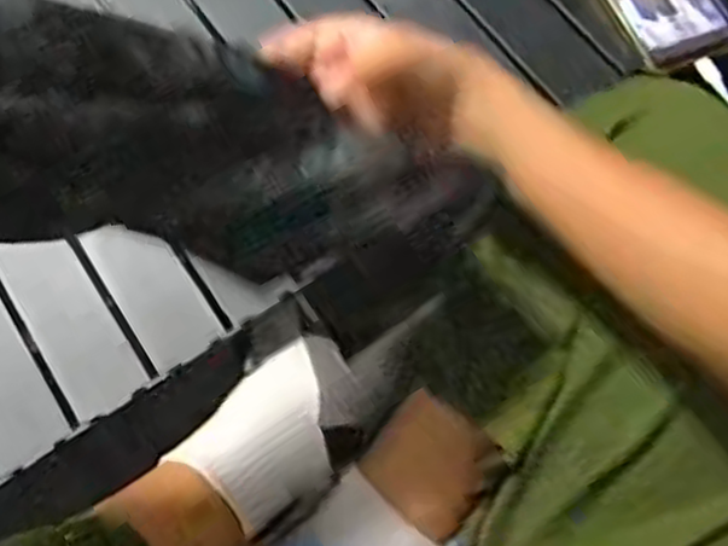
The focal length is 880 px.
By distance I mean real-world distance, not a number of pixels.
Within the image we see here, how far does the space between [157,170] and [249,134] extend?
0.045 meters

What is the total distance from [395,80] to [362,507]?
28.7 centimetres

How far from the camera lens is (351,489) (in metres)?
0.607

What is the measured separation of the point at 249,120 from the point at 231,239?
52mm

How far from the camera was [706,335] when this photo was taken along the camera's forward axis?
1.517 feet

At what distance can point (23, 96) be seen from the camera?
29.1cm

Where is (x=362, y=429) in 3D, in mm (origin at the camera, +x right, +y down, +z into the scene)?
(-4, 100, 610)

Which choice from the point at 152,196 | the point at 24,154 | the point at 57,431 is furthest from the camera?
the point at 57,431

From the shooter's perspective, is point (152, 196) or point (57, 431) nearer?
point (152, 196)

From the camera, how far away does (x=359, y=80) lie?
0.462m

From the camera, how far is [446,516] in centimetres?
59.7

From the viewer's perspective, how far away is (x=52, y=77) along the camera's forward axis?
297mm

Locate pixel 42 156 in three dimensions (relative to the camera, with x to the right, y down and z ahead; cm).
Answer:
(-11.7, -4.2, 30.6)

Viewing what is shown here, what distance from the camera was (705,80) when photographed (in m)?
0.689

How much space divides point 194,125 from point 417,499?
343mm

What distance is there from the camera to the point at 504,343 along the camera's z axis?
573 mm

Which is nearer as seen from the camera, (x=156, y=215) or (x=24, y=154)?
(x=24, y=154)

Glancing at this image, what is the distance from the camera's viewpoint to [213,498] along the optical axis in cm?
56.3

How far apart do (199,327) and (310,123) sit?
0.247 metres

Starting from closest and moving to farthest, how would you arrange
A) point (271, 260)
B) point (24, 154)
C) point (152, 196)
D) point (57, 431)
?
1. point (24, 154)
2. point (152, 196)
3. point (271, 260)
4. point (57, 431)

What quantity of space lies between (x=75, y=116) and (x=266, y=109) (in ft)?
0.307

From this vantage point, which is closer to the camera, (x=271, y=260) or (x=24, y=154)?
(x=24, y=154)

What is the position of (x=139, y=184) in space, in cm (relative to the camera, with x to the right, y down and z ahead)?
(-8.9, -3.5, 33.8)
